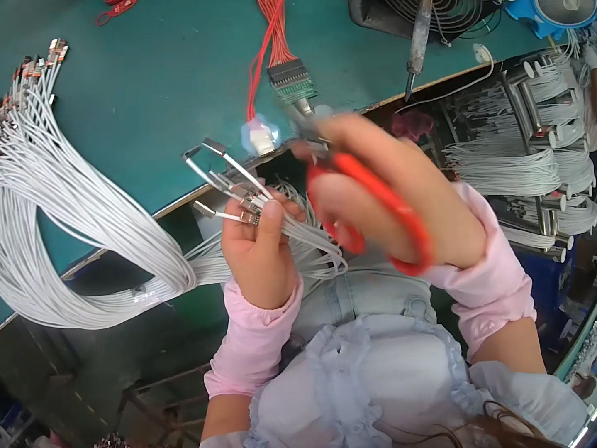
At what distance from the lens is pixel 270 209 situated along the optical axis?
0.211 meters

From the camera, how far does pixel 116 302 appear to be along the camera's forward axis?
0.292 metres

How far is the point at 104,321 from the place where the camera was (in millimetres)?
274

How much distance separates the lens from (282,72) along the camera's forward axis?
0.665 ft

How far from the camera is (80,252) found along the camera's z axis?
8.15 inches

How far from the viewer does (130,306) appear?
305mm

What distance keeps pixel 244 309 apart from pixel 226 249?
0.063 meters

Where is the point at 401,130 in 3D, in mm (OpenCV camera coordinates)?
(429, -376, 938)

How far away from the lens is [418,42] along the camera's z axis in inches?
5.63

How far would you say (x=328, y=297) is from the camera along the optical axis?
1.201 ft

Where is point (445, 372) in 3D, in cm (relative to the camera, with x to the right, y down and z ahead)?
(14.4, 14.3, 18.4)

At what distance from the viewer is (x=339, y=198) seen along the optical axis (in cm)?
11.9

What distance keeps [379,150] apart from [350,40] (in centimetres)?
17.6

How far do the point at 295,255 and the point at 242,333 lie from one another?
17.1 cm

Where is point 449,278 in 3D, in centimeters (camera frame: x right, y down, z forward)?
(11.1, 4.0, 16.0)
